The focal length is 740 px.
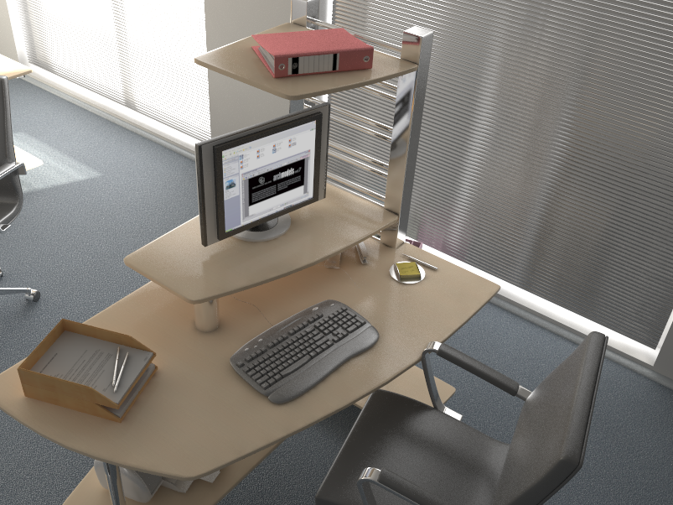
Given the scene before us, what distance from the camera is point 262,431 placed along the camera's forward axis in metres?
2.10

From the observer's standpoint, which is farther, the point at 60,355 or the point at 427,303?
the point at 427,303

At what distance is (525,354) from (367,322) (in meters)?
1.30

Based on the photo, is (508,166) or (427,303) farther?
(508,166)

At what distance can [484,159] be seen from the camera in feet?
11.6

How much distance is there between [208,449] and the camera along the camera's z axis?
2043 millimetres

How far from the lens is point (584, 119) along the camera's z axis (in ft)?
10.3

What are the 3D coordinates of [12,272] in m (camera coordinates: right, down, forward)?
(-1.64, 0.10, 3.76)

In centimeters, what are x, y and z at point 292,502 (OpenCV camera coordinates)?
(-17, 93, 277)

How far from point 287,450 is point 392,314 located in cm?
81

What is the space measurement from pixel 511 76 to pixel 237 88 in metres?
1.67

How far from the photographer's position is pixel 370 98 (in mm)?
3773

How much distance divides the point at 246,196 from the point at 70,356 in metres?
0.74

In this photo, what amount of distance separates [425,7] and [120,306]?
1.91 m

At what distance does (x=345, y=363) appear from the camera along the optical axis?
2.34 m

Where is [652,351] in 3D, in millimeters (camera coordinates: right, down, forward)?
(1475, 464, 3463)

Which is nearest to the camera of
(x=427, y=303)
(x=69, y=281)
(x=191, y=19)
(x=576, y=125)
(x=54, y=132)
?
(x=427, y=303)

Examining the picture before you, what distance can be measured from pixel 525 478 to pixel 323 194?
1277 millimetres

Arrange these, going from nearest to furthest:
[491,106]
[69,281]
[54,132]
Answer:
[491,106], [69,281], [54,132]

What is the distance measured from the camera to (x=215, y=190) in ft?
7.72

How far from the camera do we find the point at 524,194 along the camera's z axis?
137 inches

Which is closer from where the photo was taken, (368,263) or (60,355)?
(60,355)

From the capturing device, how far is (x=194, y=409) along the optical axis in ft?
7.06
